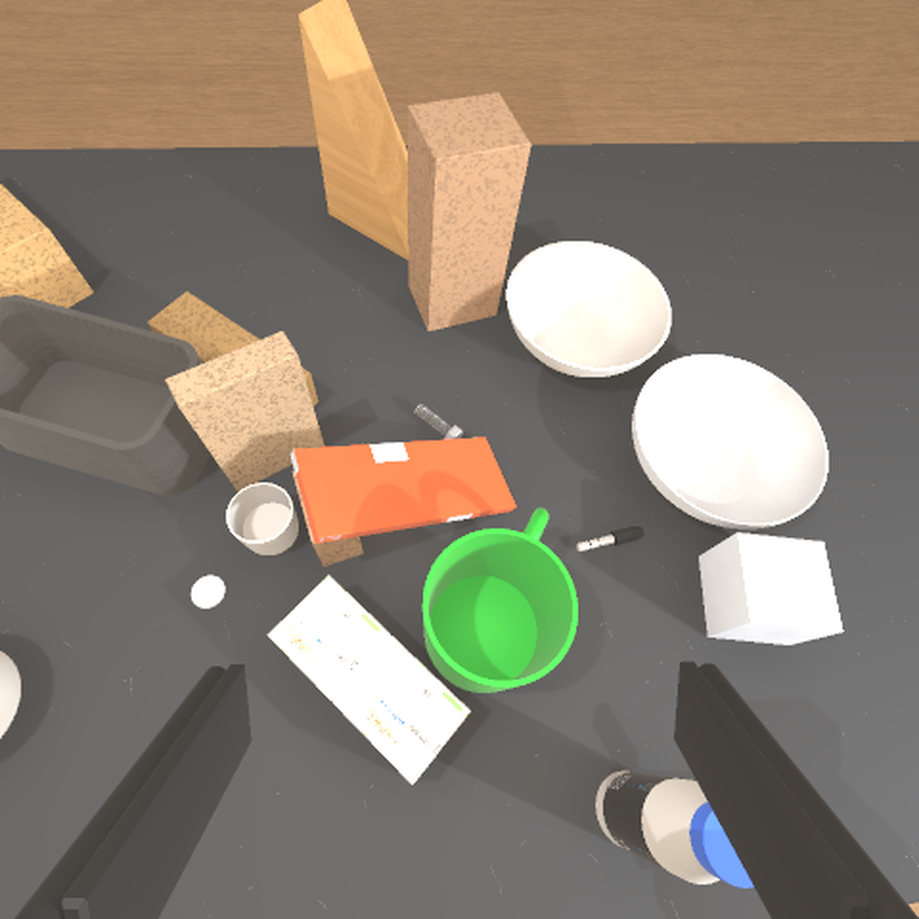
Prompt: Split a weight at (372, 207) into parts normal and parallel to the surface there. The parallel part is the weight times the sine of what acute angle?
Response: 90 deg.

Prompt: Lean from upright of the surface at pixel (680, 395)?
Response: 54 deg.

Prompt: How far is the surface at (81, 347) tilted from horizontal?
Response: 90 deg.

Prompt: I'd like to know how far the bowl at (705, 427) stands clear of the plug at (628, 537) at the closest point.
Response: 0.029 m.

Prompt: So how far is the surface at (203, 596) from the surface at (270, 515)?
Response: 0.071 m.

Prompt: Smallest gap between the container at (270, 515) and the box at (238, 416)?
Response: 0.019 m.

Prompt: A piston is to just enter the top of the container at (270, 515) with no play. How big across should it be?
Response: 0.042 m.

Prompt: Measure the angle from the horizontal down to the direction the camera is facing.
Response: 63 deg.

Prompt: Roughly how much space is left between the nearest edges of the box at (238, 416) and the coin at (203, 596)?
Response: 0.066 m.

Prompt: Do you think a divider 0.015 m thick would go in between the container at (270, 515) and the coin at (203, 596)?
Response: Yes.

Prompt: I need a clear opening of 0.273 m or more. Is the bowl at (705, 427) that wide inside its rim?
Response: No.

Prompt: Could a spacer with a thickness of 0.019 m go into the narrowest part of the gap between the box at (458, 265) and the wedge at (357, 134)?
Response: Yes.

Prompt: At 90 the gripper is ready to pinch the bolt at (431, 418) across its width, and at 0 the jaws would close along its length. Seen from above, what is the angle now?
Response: 40 deg.

